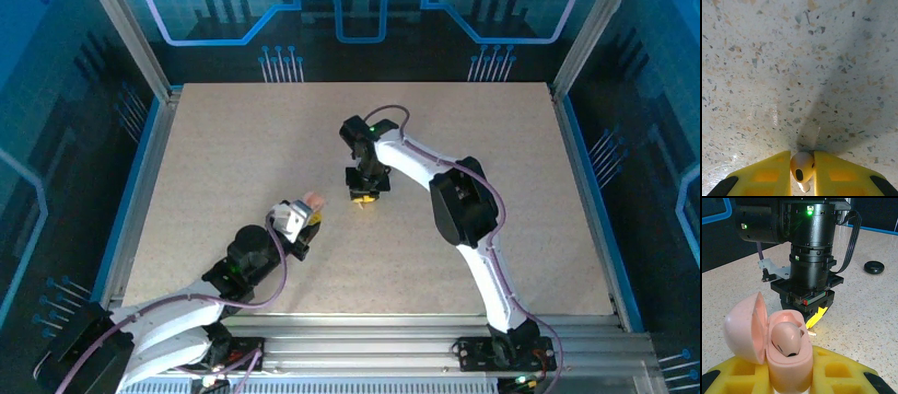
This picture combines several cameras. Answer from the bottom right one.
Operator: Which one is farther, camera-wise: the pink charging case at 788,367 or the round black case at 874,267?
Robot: the round black case
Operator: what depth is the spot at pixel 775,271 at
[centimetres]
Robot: 26.8 centimetres
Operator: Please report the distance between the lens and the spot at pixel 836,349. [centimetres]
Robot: 26.1 centimetres
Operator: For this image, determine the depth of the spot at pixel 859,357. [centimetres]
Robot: 24.8 centimetres
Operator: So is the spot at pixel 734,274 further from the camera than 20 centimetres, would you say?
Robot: yep
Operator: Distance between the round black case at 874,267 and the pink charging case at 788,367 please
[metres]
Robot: 0.421 metres
